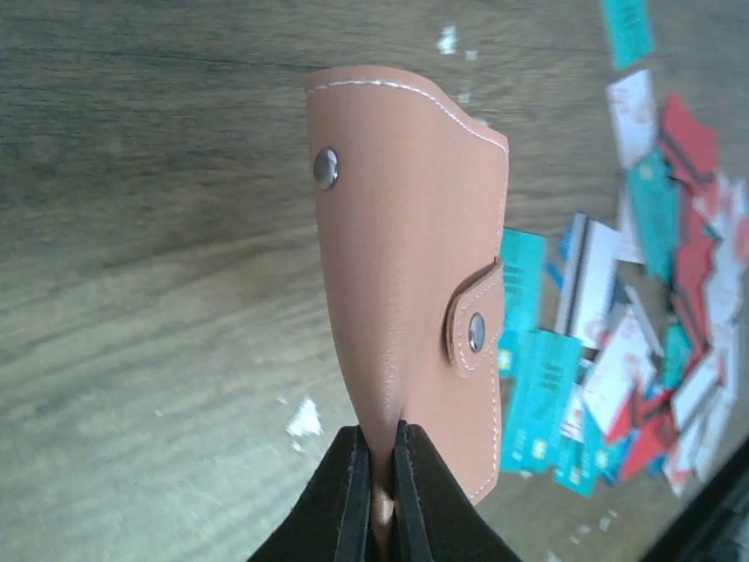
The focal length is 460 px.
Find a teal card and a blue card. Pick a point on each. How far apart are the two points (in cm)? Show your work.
Teal card: at (653, 193), depth ≈ 35.3 cm
Blue card: at (523, 248), depth ≈ 27.2 cm
Gap in the image plane ≈ 13.7 cm
Depth gap = 35.3 - 27.2 = 8.1 cm
Straight-line distance = √(gap in the image plane² + depth gap²) = √(13.7² + 8.1²) = 15.9 cm
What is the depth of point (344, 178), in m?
0.073
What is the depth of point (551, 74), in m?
0.277
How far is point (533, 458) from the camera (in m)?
0.292
